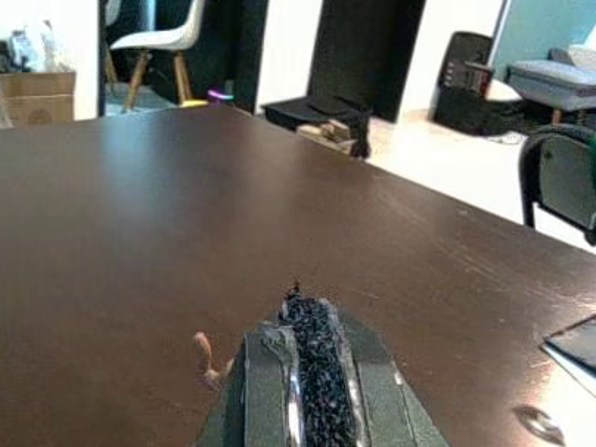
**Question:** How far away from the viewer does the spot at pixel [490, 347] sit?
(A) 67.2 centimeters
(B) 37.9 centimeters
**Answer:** (B) 37.9 centimeters

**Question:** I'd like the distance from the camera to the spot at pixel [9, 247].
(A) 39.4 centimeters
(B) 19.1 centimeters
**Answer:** (A) 39.4 centimeters

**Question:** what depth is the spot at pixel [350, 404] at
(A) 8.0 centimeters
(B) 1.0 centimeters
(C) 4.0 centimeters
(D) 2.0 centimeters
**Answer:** (A) 8.0 centimeters

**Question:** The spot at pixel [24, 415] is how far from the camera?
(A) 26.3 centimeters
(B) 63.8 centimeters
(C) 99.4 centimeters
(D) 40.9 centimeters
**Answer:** (A) 26.3 centimeters

